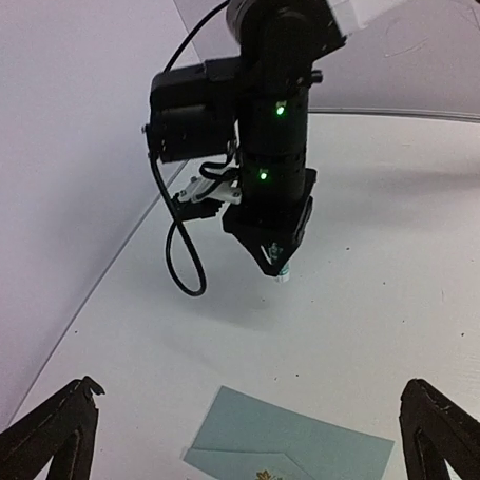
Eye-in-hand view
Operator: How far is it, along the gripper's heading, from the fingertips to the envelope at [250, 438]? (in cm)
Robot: 16.1 cm
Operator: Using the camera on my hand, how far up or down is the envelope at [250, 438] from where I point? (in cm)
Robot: 29.5 cm down
